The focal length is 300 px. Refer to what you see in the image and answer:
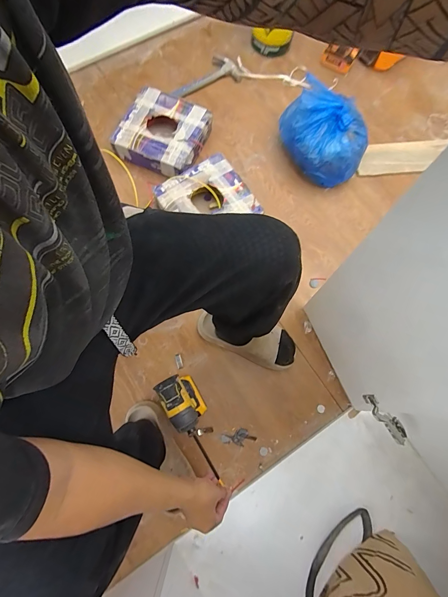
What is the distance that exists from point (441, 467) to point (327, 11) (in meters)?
0.967

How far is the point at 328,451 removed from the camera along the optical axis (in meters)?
0.820

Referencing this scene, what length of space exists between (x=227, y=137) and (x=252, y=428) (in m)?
0.969

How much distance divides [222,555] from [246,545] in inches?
2.51

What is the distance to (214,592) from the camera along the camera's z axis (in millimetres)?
720

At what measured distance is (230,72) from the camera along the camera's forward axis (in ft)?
3.734

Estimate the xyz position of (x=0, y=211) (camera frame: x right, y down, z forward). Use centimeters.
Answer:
(-16.4, -6.4, 22.0)

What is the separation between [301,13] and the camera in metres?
0.202

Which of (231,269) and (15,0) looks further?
(231,269)

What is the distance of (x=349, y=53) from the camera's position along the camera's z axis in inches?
44.42

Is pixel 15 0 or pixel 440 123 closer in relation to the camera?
pixel 15 0

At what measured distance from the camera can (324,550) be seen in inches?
28.78

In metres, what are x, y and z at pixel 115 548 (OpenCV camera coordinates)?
(-0.153, 0.351, 0.419)

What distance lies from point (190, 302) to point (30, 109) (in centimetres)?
30.7

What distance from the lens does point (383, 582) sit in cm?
61.4

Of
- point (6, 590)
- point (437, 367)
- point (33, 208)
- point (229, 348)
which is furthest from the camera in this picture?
point (229, 348)

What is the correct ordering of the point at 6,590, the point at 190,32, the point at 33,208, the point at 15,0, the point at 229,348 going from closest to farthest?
the point at 15,0 < the point at 33,208 < the point at 6,590 < the point at 229,348 < the point at 190,32

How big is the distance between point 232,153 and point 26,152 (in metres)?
0.967

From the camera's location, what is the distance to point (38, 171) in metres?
0.225

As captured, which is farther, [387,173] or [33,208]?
[387,173]

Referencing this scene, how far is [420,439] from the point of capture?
756 mm

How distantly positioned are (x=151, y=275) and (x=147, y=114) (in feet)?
2.623

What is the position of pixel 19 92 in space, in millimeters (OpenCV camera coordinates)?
(-131, -132, 192)
